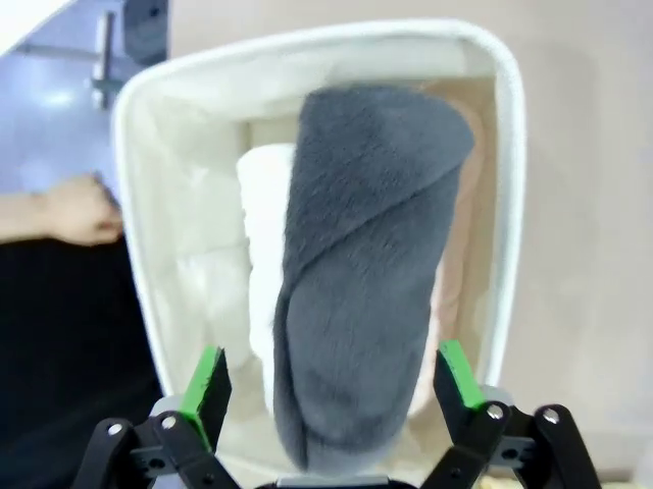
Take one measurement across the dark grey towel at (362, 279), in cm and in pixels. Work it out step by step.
True size ≈ 6.7 cm
Endpoints: (283, 268), (432, 290)
Size in pixels = √((432 − 283)² + (290 − 268)²) = 151 px
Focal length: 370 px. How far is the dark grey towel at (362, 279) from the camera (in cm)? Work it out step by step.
Distance = focal length × true size ÷ size in pixels = 370 × 6.7 ÷ 151 = 16.4 cm
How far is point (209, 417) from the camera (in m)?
0.110
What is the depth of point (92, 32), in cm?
127.7
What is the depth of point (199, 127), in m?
0.251
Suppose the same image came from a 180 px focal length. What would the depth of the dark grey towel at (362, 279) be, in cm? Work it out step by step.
Distance = focal length × true size ÷ size in pixels = 180 × 6.7 ÷ 151 = 8.0 cm
